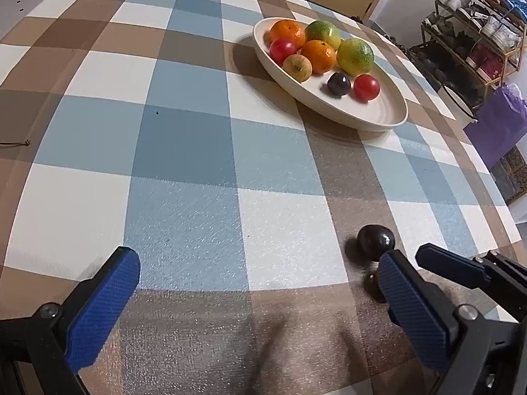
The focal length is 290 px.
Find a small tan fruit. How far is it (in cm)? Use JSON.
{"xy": [298, 67], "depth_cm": 26.6}
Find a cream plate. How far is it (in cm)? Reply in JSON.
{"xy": [386, 111], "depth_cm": 32.3}
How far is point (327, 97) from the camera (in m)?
0.293
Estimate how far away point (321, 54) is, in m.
0.293
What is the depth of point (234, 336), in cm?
12.5
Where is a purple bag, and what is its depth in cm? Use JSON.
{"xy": [488, 136], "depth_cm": 113.5}
